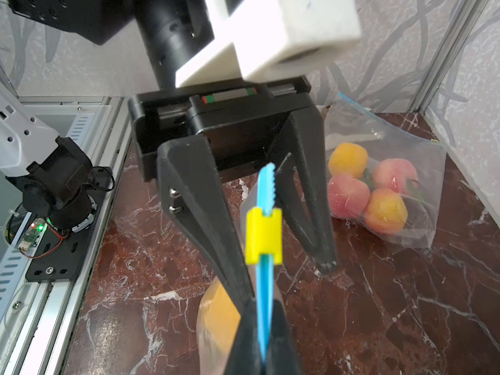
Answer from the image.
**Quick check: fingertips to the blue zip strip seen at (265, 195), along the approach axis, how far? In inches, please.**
About 0.6 in.

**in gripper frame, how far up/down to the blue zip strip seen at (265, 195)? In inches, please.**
1.3 in up.

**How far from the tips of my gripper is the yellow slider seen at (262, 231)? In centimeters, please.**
About 2.8 cm.

